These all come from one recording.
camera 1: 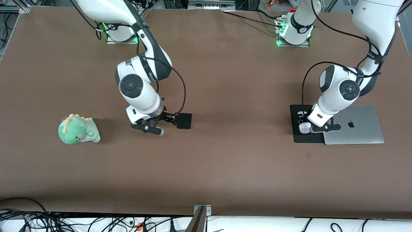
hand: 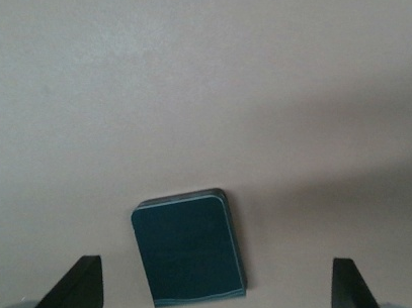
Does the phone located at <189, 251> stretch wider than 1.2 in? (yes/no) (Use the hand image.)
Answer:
yes
